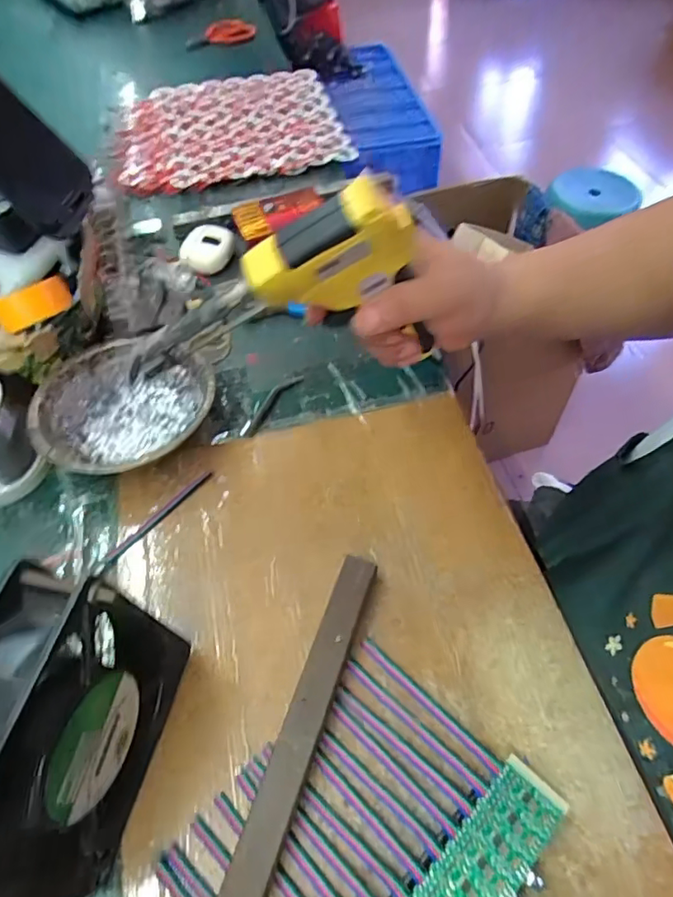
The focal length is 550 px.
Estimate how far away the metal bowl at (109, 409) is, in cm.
40.5
